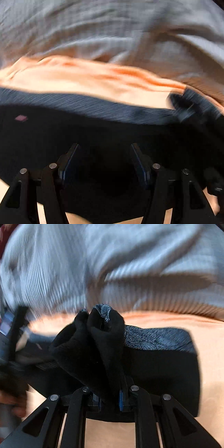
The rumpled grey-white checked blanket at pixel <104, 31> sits 13.8 centimeters from the camera.
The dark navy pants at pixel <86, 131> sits 13.6 centimeters from the camera.
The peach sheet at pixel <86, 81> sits 17.8 centimeters from the camera.
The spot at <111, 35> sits 14.4 centimeters from the camera.
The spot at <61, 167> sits 6.7 centimeters from the camera.
